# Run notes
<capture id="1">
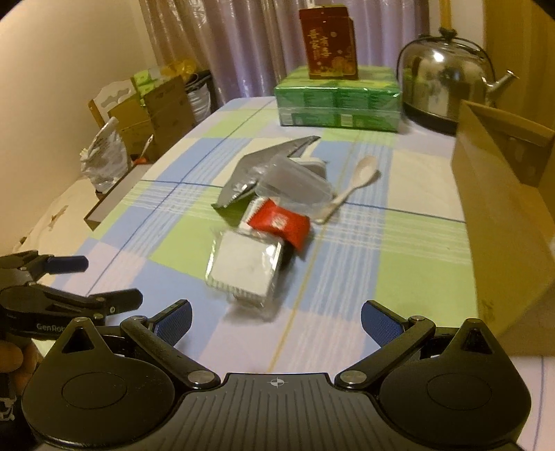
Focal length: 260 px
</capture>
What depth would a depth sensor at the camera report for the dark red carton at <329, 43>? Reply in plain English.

From the lens, the dark red carton at <329, 43> is about 40.1 centimeters away.

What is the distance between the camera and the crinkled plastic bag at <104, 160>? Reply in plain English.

The scene depth at the crinkled plastic bag at <104, 160> is 95.6 centimeters.

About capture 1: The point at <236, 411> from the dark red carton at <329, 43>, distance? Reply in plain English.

The straight-line distance between the point at <236, 411> and the dark red carton at <329, 43> is 56.9 centimeters.

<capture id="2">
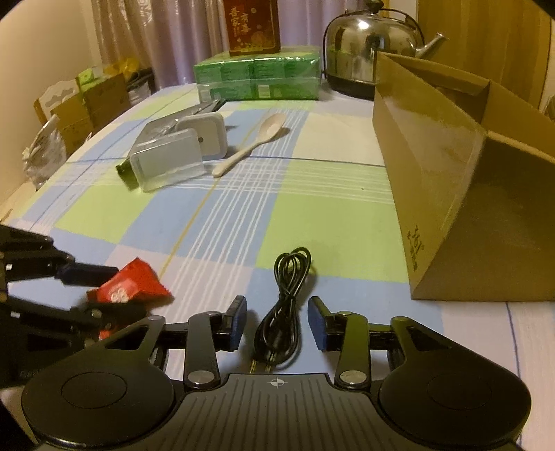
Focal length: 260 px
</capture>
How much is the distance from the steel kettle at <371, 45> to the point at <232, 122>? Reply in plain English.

The Euclidean distance from the steel kettle at <371, 45> to the point at <232, 122> measures 34.0 centimeters.

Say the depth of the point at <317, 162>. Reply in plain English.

The point at <317, 162> has a depth from the camera of 29.8 centimeters.

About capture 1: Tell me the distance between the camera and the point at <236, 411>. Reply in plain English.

The point at <236, 411> is at a depth of 4.6 centimeters.

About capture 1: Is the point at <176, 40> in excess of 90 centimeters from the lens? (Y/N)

Y

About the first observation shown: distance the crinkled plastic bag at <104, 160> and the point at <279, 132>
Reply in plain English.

The estimated distance from the point at <279, 132> to the crinkled plastic bag at <104, 160> is 91.5 centimeters.

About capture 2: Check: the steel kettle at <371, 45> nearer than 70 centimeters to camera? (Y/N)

Y

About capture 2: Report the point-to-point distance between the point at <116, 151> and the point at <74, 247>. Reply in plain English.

Taking depth into account, the point at <116, 151> and the point at <74, 247> are 24.0 centimeters apart.

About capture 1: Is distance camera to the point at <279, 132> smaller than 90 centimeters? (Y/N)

Y

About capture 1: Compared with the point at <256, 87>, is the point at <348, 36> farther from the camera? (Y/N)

N

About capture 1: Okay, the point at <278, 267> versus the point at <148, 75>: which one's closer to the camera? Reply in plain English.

Of the point at <278, 267> and the point at <148, 75>, the shallower in depth is the point at <278, 267>.

